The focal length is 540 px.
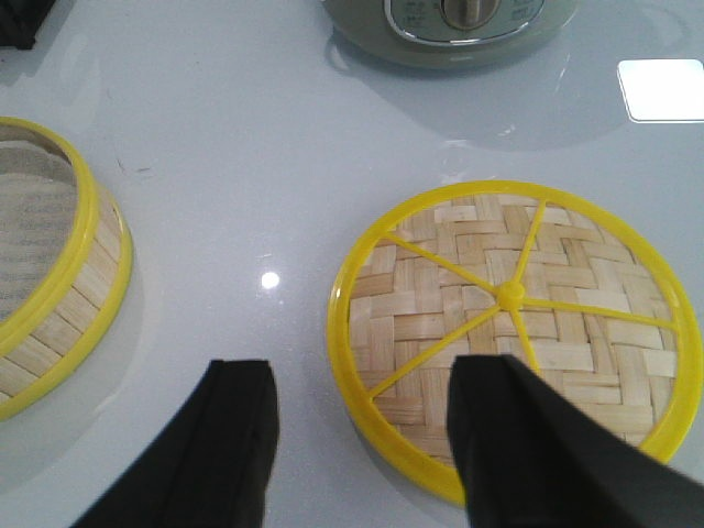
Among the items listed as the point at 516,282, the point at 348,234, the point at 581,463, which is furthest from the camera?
the point at 348,234

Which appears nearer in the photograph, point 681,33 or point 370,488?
point 370,488

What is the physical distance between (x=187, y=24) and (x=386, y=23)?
0.798 ft

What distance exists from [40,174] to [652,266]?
0.445 meters

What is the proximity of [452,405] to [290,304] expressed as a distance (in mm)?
283

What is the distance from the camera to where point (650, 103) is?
1.500 feet

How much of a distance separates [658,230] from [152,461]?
0.403 meters

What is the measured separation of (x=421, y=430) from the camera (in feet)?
0.999

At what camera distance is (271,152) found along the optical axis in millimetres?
463

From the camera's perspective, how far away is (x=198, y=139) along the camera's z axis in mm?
478

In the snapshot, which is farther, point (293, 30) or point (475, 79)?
point (293, 30)

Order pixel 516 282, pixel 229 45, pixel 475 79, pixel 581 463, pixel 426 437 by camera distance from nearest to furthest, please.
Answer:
pixel 581 463, pixel 426 437, pixel 516 282, pixel 475 79, pixel 229 45

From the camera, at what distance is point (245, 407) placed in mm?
89

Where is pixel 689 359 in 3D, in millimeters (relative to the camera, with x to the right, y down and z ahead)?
(197, 62, 315)

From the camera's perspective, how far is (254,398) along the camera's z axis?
0.300ft

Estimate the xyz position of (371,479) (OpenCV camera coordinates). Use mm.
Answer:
(13, 132, 315)

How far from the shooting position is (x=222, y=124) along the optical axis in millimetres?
487

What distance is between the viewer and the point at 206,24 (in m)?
0.570

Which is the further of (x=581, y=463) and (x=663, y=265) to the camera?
(x=663, y=265)

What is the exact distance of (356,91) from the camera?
0.495 m

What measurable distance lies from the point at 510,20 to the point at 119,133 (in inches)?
13.65

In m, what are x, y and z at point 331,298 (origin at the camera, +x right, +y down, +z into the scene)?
(-0.011, 0.031, 0.359)

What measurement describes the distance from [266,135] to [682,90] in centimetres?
35.6
